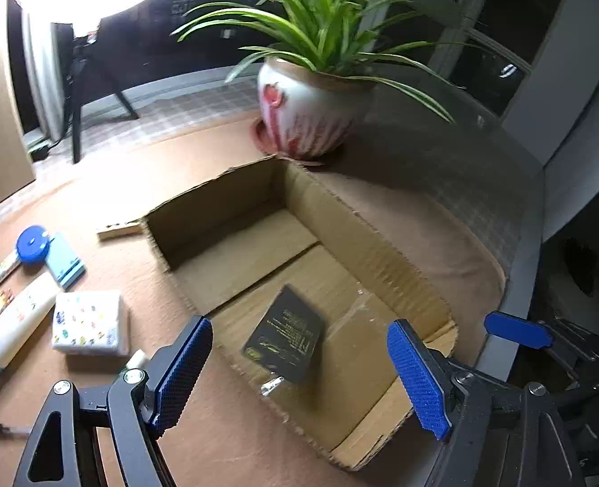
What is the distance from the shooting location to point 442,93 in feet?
3.21

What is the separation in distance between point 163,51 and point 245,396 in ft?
2.02

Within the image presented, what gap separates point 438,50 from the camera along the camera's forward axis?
1062 mm

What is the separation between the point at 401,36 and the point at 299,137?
946 mm

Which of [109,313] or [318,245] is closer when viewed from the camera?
[109,313]

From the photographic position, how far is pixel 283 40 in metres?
0.27

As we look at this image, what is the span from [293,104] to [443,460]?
1.122 feet

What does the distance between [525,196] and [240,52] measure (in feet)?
2.86

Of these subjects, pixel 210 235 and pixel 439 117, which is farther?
pixel 439 117

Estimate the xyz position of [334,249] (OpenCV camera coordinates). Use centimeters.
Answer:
(3.9, 0.6, 30.5)

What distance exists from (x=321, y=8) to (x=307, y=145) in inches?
7.45

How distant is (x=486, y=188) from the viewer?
531 mm

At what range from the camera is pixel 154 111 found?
427 mm

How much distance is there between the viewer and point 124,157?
13.26 inches

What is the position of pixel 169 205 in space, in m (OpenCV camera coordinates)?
(-0.118, -0.035, 0.230)

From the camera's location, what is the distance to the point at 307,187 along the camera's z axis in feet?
0.97

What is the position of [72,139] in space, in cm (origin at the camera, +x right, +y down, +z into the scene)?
(-35.0, -16.2, 29.6)

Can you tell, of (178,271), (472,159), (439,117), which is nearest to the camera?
(178,271)

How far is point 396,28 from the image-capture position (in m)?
0.80

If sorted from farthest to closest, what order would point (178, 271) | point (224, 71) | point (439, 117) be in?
point (439, 117)
point (224, 71)
point (178, 271)

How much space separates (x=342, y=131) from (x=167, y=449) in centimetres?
41.1

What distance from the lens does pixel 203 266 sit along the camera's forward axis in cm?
26.3

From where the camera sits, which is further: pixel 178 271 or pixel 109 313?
pixel 178 271
